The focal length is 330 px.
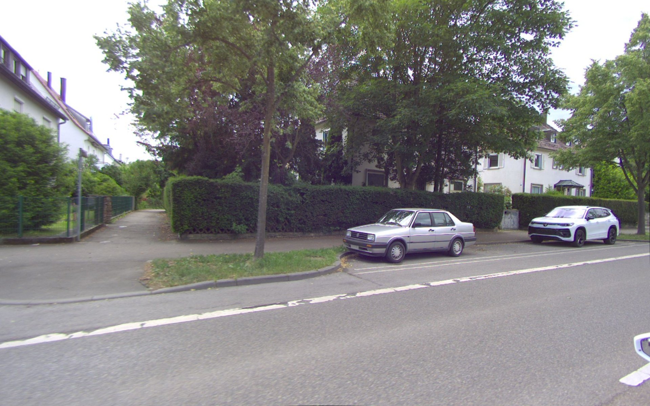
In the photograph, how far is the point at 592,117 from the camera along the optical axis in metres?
17.6

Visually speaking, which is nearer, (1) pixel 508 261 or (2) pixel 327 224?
(1) pixel 508 261

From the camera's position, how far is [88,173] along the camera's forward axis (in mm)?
27000

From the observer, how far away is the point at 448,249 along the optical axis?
10.2m

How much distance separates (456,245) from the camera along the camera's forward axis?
33.7ft

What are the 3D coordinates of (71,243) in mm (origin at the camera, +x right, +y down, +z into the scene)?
(-6806, 983, 8861)

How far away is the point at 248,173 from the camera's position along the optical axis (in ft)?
53.1

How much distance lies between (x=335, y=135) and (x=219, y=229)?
11.4 meters

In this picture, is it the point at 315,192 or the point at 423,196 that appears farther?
the point at 423,196

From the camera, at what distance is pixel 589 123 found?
17821 millimetres

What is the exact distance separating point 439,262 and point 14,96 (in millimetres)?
20750

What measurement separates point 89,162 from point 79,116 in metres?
8.61

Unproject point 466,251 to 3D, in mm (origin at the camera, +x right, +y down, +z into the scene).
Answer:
(4487, 1439, 10772)

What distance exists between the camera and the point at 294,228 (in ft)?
41.6

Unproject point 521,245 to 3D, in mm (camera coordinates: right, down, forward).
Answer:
(7405, 1462, 12736)

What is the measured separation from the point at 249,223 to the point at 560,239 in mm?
14004

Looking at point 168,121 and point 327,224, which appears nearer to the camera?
point 168,121

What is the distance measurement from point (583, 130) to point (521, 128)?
7520 mm

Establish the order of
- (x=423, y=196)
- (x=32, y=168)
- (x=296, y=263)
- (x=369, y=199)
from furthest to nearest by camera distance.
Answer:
1. (x=423, y=196)
2. (x=369, y=199)
3. (x=32, y=168)
4. (x=296, y=263)

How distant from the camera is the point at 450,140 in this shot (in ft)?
66.6

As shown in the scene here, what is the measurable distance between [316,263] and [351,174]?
15059 millimetres

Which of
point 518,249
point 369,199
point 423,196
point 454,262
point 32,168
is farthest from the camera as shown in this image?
point 423,196

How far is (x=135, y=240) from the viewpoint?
9.85 metres
